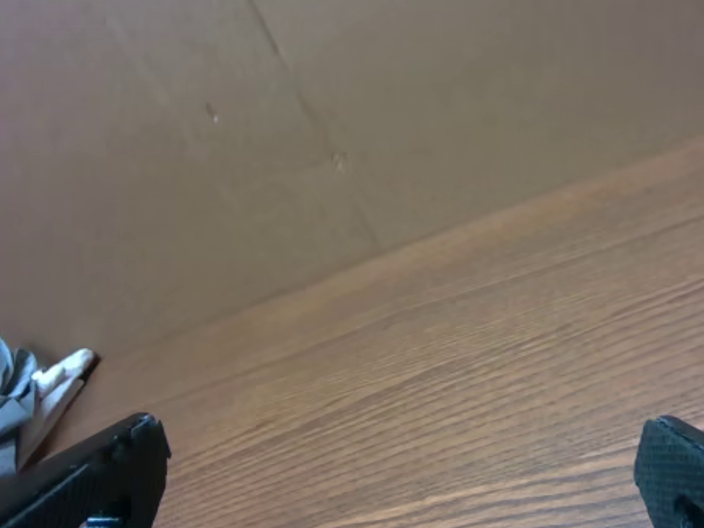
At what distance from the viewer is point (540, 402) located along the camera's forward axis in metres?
0.325

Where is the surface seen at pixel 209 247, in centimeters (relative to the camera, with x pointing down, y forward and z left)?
(-2.2, 67.1, 18.0)

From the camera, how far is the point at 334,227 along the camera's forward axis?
0.640 metres

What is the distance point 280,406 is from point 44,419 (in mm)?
336

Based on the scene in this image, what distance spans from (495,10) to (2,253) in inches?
26.83

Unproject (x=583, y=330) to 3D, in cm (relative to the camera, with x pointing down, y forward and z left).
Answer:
(4.9, 36.2, -17.1)

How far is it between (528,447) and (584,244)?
0.232 meters

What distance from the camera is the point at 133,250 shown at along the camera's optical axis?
0.684m

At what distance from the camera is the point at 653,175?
19.85 inches

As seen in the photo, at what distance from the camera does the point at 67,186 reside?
0.646 metres

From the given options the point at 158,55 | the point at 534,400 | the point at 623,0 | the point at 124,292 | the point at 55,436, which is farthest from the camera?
the point at 124,292

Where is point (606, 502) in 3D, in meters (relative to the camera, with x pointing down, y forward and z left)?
(0.122, 0.249, -0.131)

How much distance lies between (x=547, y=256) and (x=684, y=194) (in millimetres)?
142

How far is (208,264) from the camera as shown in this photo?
0.684m

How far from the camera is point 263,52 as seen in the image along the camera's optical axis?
54.5 centimetres

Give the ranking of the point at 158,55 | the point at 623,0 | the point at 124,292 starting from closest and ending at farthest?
the point at 623,0, the point at 158,55, the point at 124,292

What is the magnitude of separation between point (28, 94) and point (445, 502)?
1.986 feet

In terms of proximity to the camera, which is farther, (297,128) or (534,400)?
(297,128)

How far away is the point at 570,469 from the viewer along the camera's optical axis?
0.899ft

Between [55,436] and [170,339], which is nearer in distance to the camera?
[55,436]

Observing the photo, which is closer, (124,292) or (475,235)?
(475,235)

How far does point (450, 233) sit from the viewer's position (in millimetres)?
615

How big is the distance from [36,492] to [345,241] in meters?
0.584
